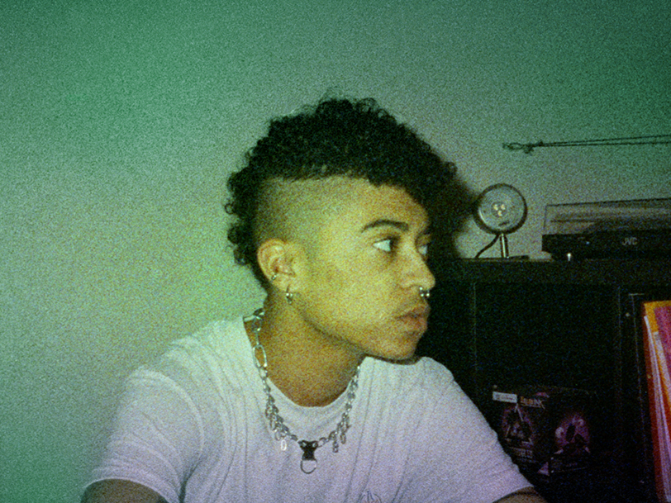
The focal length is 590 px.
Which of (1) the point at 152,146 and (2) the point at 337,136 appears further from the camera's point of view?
(1) the point at 152,146

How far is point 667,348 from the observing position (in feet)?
3.94

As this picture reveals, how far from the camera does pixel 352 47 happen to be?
5.50 ft

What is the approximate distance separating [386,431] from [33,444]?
0.88m

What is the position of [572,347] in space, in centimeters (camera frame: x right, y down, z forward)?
(55, 22, 137)

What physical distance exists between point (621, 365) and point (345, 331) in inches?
22.8

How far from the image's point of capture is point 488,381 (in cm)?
143

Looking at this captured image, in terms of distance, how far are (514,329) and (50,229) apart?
3.78 feet

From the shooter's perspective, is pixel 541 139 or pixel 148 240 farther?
pixel 541 139

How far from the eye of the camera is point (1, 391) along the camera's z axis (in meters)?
1.47

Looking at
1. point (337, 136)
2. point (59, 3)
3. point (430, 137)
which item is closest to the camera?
point (337, 136)

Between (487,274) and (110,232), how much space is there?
0.95 meters

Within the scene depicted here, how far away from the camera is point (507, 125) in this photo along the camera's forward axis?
5.95ft

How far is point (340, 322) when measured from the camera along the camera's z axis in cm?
116

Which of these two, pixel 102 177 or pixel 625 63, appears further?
pixel 625 63

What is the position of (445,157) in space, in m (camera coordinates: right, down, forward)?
(0.33, -0.28, 1.75)

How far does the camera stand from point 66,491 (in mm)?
1523

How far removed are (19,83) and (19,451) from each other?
89cm

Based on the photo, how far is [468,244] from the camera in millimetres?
1819

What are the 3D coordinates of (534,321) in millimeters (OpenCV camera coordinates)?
(469, 165, 1391)

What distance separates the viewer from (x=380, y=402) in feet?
4.24

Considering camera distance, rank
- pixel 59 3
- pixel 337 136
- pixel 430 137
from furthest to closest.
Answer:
pixel 430 137, pixel 59 3, pixel 337 136

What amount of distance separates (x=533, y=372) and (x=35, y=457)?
4.01 ft
